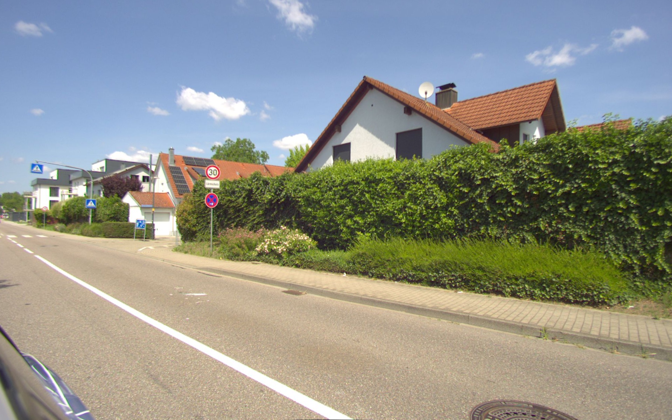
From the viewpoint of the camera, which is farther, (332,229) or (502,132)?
(502,132)

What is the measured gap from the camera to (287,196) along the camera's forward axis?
12551 millimetres

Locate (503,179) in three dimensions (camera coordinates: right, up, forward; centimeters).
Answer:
(373, 61, 754)

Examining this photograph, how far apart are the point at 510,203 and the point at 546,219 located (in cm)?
78

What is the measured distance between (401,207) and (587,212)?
154 inches

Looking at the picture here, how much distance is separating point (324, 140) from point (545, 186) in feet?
43.5

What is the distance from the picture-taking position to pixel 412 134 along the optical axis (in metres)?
15.3

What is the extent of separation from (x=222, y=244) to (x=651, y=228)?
14609 millimetres

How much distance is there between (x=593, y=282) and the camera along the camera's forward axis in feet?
18.8

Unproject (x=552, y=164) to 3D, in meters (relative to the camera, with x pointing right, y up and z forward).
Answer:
(4.47, 0.87, 7.04)

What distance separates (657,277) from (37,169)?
122 feet

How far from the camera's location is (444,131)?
13972mm

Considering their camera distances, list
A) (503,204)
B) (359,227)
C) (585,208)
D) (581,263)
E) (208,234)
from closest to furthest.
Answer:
(581,263), (585,208), (503,204), (359,227), (208,234)

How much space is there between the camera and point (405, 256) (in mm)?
8025

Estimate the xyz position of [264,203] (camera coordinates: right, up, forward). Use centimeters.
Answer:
(-256, 20, 1352)

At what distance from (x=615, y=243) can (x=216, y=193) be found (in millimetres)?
13117

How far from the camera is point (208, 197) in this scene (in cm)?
1688

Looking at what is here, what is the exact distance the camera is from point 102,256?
14715 mm

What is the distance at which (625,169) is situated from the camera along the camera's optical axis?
20.1 ft

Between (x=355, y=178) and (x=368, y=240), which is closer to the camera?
(x=368, y=240)

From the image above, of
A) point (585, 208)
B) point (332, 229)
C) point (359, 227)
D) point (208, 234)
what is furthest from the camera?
point (208, 234)

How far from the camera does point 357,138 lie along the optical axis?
17.5m

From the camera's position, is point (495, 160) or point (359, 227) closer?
point (495, 160)
